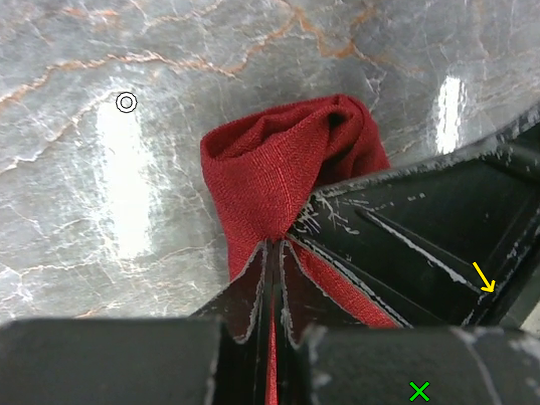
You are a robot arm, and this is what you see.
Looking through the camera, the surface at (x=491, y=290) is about 11.0 cm away.
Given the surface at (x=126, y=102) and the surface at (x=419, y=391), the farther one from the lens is the surface at (x=126, y=102).
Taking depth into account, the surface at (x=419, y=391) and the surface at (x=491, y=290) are 9.5 cm apart.
